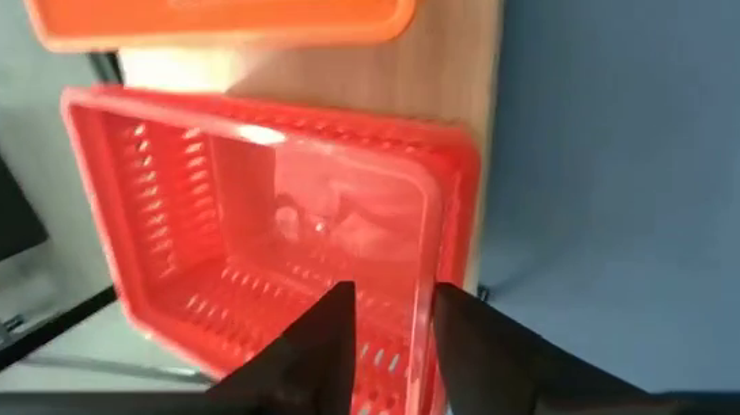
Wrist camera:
Q: Which object lies further away from the lens, the spot at <564, 396> or the spot at <527, 309>?
A: The more distant is the spot at <527, 309>.
Q: Say which is nearer to the lens: the spot at <591, 144> or the spot at <501, 379>.
A: I'd say the spot at <501, 379>.
Q: What's farther from the viewpoint: the spot at <293, 337> or the spot at <729, 247>?
A: The spot at <729, 247>, it's more distant.
Q: The spot at <713, 208> — depth (inches)?
A: Its depth is about 8.5 inches.
Q: Please determine how far apart the spot at <293, 337> and the spot at <501, 379> are. (in inches)
A: Around 1.3 inches.
Q: Work out how far the spot at <564, 396> is from the spot at <527, 309>. (in inches)
A: About 9.3 inches apart.
